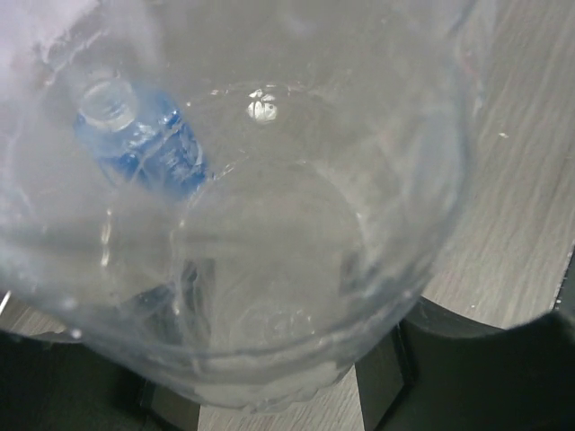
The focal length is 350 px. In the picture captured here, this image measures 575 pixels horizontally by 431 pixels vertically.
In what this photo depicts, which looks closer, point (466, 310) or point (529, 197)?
point (466, 310)

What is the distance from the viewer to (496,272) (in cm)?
32.2

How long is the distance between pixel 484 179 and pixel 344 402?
258 millimetres

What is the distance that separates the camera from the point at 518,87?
40.4cm

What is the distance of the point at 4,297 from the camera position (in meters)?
0.347

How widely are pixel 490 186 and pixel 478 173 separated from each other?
0.057ft

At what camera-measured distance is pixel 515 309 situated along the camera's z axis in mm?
308

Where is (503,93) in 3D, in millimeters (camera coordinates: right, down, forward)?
(248, -143, 402)

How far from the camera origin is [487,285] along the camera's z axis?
318mm

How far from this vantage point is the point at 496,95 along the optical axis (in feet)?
1.319

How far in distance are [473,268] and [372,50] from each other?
0.445 metres

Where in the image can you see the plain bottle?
(296, 224)

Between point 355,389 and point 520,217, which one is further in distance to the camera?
point 520,217

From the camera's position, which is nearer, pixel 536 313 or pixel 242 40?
pixel 536 313

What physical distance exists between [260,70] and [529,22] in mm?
376

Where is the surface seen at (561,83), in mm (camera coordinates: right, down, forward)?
(313, -153, 401)

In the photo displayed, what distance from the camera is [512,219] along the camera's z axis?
1.118 feet

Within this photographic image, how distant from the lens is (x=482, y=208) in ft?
1.142
